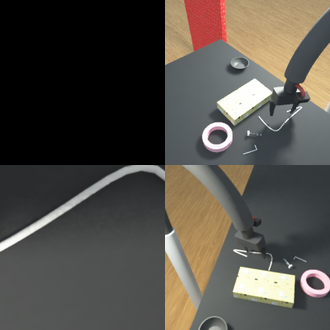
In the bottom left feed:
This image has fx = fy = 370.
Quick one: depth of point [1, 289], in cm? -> 14.8 cm.
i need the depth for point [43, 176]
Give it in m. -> 0.148 m.
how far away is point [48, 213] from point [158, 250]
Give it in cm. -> 5.2 cm.
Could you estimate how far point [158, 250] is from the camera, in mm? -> 168 mm.
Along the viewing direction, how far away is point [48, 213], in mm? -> 150 mm.
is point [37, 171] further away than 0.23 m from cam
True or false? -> False.
